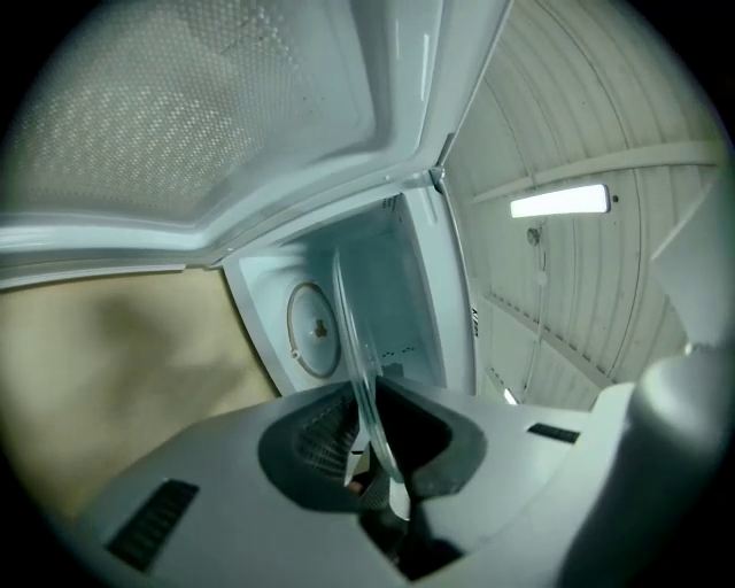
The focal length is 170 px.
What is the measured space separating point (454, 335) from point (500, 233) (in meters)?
3.17

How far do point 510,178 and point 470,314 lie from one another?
2.79 metres

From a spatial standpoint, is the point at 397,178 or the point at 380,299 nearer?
the point at 397,178

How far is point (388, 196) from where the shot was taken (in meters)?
0.13

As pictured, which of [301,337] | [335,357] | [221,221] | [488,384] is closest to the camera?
[221,221]

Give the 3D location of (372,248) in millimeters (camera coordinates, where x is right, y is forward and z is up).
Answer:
(15, 372, 102)

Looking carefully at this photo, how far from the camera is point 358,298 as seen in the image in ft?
1.31

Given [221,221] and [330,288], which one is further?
[330,288]

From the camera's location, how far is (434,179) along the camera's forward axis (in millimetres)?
119

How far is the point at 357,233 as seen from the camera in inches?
12.50

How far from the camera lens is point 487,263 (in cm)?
292.3

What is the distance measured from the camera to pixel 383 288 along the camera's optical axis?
1.285ft

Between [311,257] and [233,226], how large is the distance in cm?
20.8

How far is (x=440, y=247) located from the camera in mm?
135

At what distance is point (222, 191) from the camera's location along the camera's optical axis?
0.257 ft

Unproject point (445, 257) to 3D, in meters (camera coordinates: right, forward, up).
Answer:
(0.066, 0.136, 0.031)

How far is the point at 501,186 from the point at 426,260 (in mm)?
2724

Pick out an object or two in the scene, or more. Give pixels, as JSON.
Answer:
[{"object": "clear glass turntable plate", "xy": [357, 343]}]
